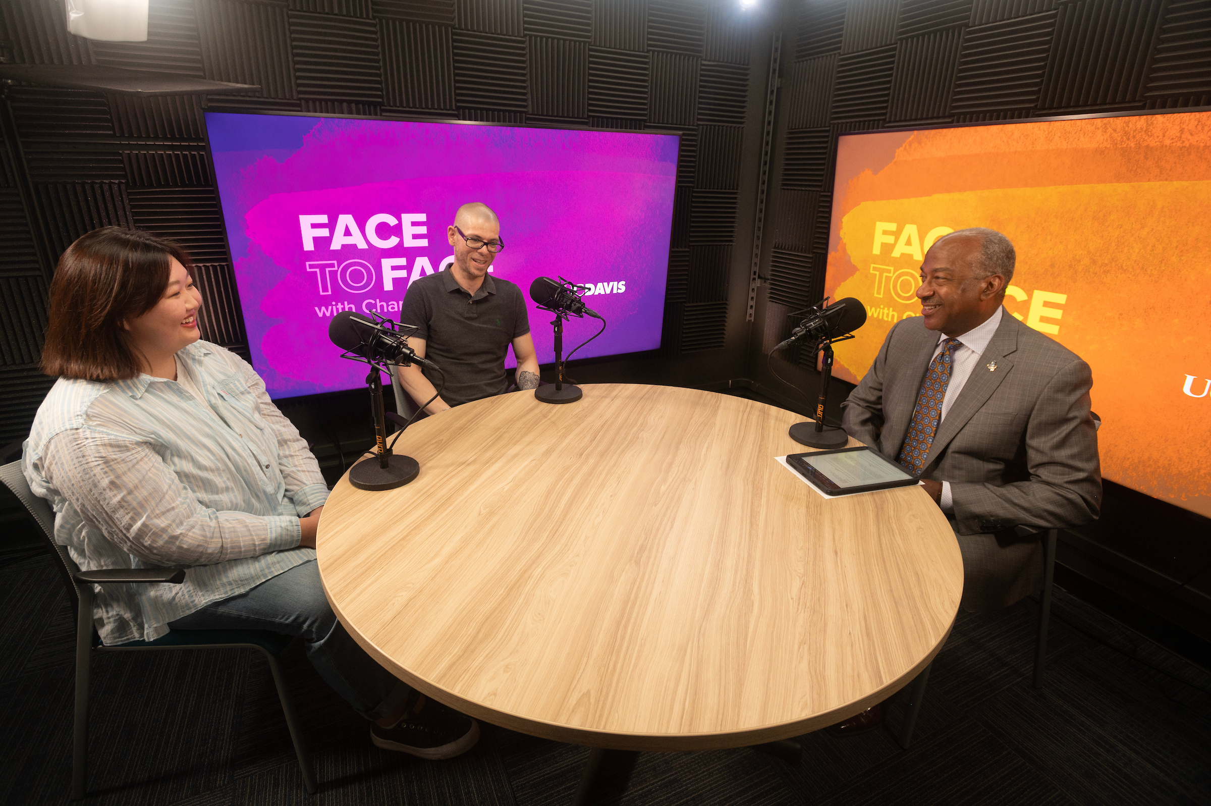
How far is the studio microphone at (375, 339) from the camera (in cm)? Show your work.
Edges: (330, 322), (434, 367)
Physical span across the line of sight ~ 30.5 cm
Span in pixels = sqrt((434 - 330)**2 + (367 - 322)**2) = 113 px
Focal length ~ 570 px
Depth = focal length * physical span / span in pixels = 570 * 30.5 / 113 = 153.8 cm
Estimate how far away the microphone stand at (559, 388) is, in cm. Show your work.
Edges: (556, 315), (579, 400)
Physical span across the line of sight ~ 34.5 cm
Span in pixels = sqrt((579 - 556)**2 + (400 - 315)**2) = 88 px
Depth = focal length * physical span / span in pixels = 570 * 34.5 / 88 = 223.5 cm
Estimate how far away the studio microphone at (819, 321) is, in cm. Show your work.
Edges: (772, 351), (865, 309)
Physical span across the line of sight ~ 30.5 cm
Span in pixels = sqrt((865 - 772)**2 + (351 - 309)**2) = 102 px
Depth = focal length * physical span / span in pixels = 570 * 30.5 / 102 = 170.4 cm
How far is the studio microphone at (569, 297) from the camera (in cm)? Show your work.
Edges: (529, 293), (601, 316)
Physical span across the line of sight ~ 28.5 cm
Span in pixels = sqrt((601 - 529)**2 + (316 - 293)**2) = 76 px
Depth = focal length * physical span / span in pixels = 570 * 28.5 / 76 = 213.8 cm
